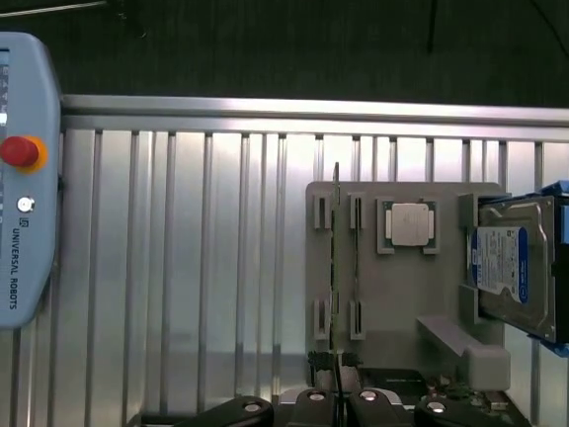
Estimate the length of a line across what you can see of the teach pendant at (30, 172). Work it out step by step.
Actual span: about 28.7 cm
Edges: (30, 36), (30, 320)
Span in the image = 320 - 36 = 284 px
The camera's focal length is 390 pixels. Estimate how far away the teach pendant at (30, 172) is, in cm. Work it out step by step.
Distance = focal length * actual span / span in the image = 390 * 28.7 / 284 = 39.4 cm
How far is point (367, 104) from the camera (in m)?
0.422
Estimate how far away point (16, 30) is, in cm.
124.3
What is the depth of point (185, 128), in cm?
41.9
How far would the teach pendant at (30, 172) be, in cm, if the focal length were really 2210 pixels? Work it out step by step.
Distance = focal length * actual span / span in the image = 2210 * 28.7 / 284 = 223.3 cm
